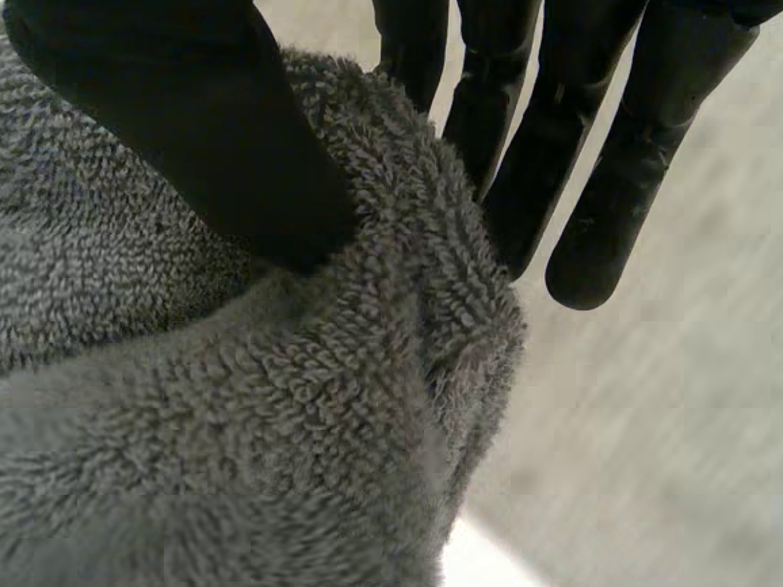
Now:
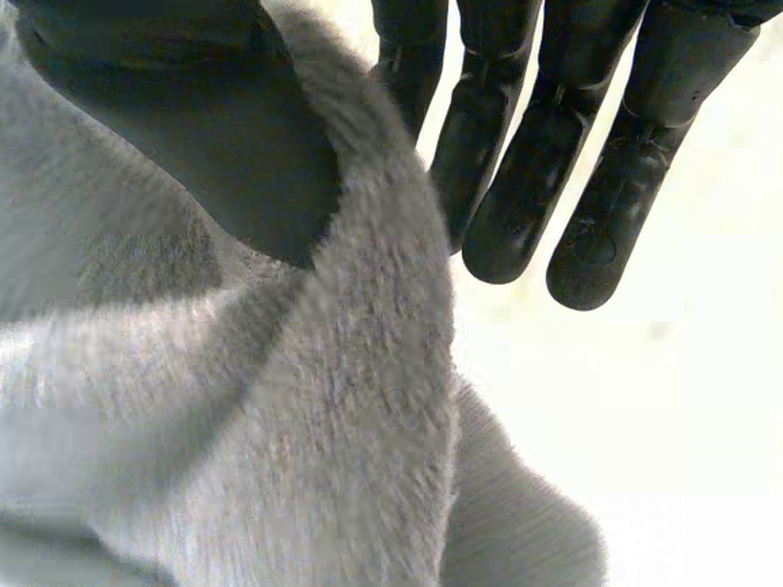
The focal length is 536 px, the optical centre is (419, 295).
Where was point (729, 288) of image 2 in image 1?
[603, 459]
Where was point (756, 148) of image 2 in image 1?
[663, 326]
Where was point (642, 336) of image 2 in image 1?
[506, 483]
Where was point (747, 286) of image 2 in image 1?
[620, 463]
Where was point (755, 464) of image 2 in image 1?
out of view
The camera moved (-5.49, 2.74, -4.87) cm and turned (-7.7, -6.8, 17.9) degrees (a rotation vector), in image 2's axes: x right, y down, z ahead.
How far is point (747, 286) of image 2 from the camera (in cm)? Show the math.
Same point in image 1: (620, 463)
Lens distortion: small
Without the rotation = (620, 463) rotated by (7.7, 6.8, -17.9) degrees = (722, 314)
Parallax in y = 314 − 286 = 28 px
Pixels from centre = 314 − 295 = 19 px
Depth = (focal length × move down − pixels from centre × move ahead) / parallax = (536 × 2.74 − 19 × (-4.87)) / 28 = (1468.64 − (-92.53)) / 28 = 1561.17 / 28 = 55.8 cm
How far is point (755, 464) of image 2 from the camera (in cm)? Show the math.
Same point in image 1: out of view, so can't triangulate
Depth ≈ 52.2 cm
